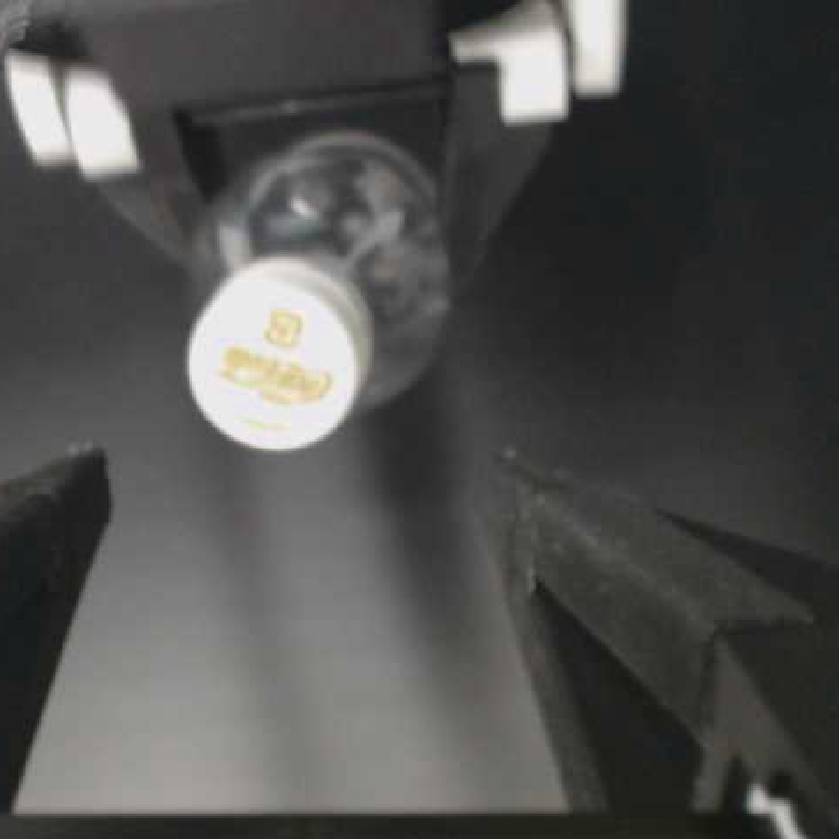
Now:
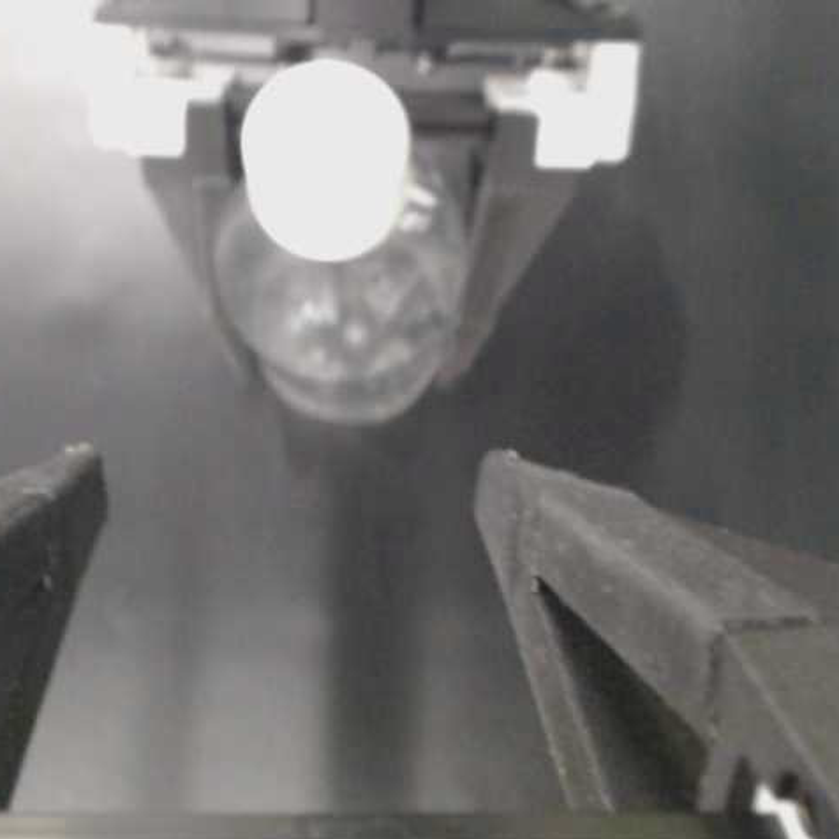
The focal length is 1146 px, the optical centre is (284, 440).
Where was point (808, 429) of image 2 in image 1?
[829, 283]
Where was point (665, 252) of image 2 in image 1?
[673, 102]
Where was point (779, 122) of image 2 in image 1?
out of view
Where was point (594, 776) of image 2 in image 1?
on the gripper
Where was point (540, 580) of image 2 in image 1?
on the gripper
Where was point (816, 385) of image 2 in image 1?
out of view
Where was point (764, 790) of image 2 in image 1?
on the gripper
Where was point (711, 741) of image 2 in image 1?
on the gripper
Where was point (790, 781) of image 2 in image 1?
on the gripper
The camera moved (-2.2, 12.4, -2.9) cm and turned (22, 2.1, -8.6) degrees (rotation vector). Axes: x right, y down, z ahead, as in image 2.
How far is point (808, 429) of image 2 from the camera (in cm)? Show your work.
In image 1: (829, 283)
Lens distortion: small
Corrected for the turn = (829, 283) rotated by (-22, -2.1, 8.6) degrees = (780, 811)
Shift in y = 811 − 429 = 382 px
Pixels from centre = 811 − 440 = 371 px
Depth = (focal length × move down − pixels from centre × move ahead) ÷ shift = (1146 × 12.4 − 371 × (-2.9)) ÷ 382 = (14210.4 − (-1075.9)) ÷ 382 = 15286.3 ÷ 382 = 40.0 cm
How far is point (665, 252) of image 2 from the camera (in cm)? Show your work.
In image 1: (673, 102)
Lens distortion: small
Corrected for the turn = (673, 102) rotated by (-22, -2.1, 8.6) degrees = (628, 608)
Shift in y = 608 − 252 = 356 px
Pixels from centre = 608 − 440 = 168 px
Depth = (focal length × move down − pixels from centre × move ahead) ÷ shift = (1146 × 12.4 − 168 × (-2.9)) ÷ 356 = (14210.4 − (-487.2)) ÷ 356 = 14697.6 ÷ 356 = 41.3 cm
